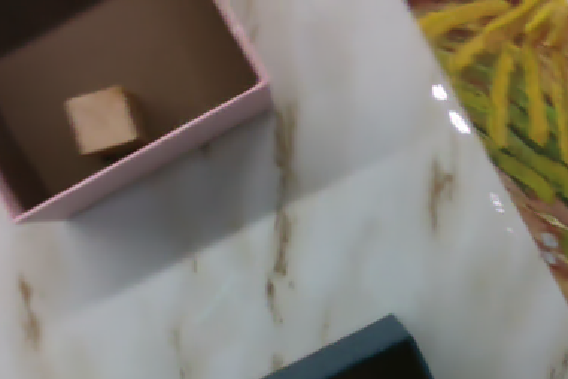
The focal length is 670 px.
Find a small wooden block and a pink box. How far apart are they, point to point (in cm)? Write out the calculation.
Small wooden block: at (102, 111), depth ≈ 36.2 cm
Pink box: at (18, 54), depth ≈ 39.0 cm
Difference in the image plane ≈ 6.8 cm
Depth difference = 39.0 - 36.2 = 2.8 cm
Distance = √(difference in the image plane² + depth difference²) = √(6.8² + 2.8²) = 7.4 cm
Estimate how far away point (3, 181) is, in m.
0.342
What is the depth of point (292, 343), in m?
0.405
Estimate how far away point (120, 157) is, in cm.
39.1
